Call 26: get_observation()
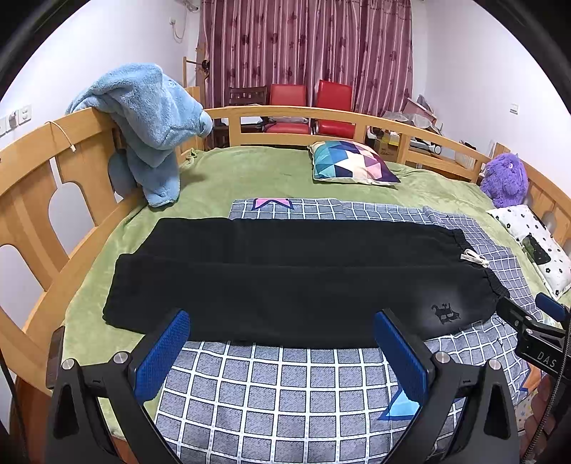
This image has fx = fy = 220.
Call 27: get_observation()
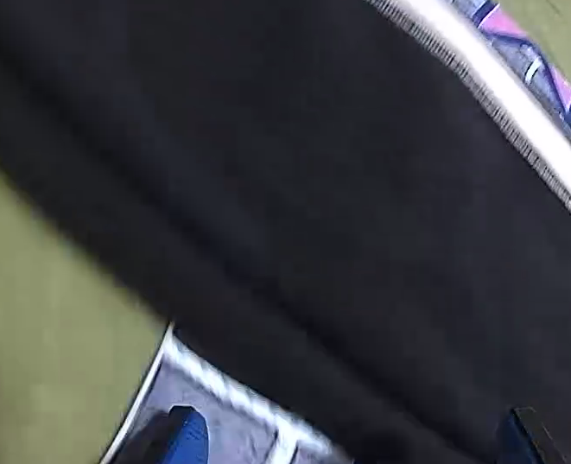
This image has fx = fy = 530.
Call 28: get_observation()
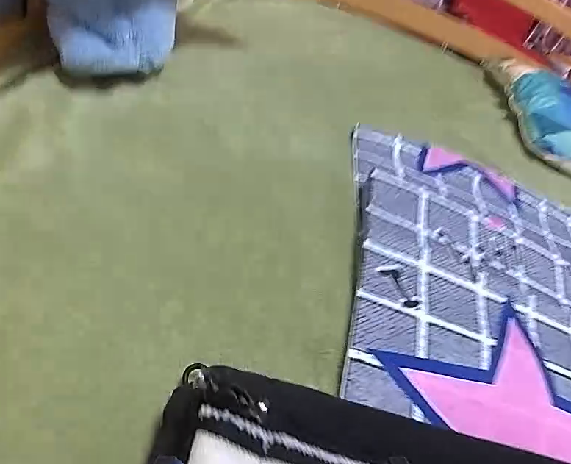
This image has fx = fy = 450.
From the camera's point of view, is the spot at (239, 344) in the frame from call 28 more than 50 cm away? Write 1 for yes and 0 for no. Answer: 0
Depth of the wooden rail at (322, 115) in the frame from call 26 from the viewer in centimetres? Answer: 93.9 cm
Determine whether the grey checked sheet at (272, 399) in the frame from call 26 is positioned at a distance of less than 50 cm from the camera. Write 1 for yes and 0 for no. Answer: 1
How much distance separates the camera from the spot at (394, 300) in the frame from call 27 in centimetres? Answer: 16.4 cm
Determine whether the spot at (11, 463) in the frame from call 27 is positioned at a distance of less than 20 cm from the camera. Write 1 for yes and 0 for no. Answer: 1
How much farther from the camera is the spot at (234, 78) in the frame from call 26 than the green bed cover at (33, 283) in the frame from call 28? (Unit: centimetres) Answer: 158.8 cm
